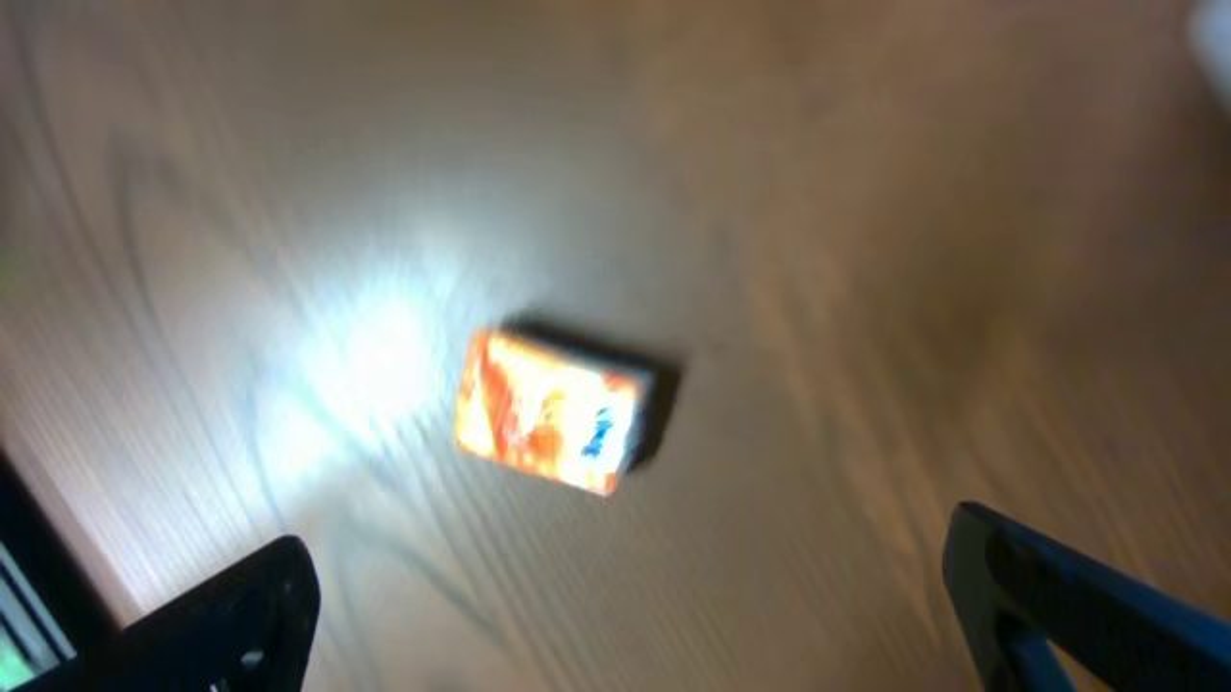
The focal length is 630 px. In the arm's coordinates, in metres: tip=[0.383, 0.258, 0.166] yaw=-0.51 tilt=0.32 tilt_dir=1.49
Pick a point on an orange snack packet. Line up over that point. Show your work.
Orange snack packet: at (549, 406)
Spot straight below the gripper: (669, 369)
Gap right in the picture ~ -0.047 m
Gap up in the picture ~ -0.012 m
Picture right, in the arm's axes = (cos(yaw), sin(yaw)) = (cos(-0.51), sin(-0.51)) = (0.873, -0.488)
Picture up, in the arm's axes = (-sin(yaw), cos(yaw)) = (0.488, 0.873)
Move = gap right * picture right + gap up * picture up = -0.047 * (0.873, -0.488) + (-0.012) * (0.488, 0.873) = (-0.047, 0.012) m
New position = tip + move = (0.383, 0.258) + (-0.047, 0.012) = (0.336, 0.270) m
Length of the move = sqrt((-0.047)**2 + 0.012**2) = 0.049 m
Lined up to begin with (within 0.02 m)? 0.049 >= 0.02, so no
